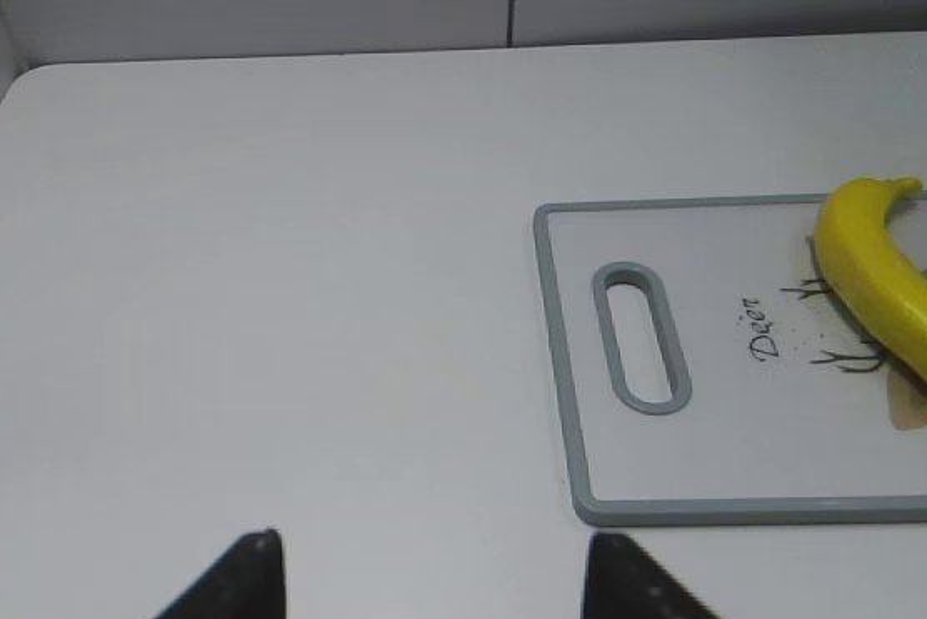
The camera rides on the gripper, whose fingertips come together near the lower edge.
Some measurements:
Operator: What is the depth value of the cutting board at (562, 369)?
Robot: 17.1 inches
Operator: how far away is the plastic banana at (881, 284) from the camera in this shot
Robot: 16.5 inches
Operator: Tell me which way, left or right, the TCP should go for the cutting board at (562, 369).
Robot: Right
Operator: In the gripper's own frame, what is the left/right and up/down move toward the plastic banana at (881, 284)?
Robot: 9.1 inches right, then 1.2 inches down
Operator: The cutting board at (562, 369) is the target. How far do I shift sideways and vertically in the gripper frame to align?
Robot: 2.9 inches right, then 3.0 inches down
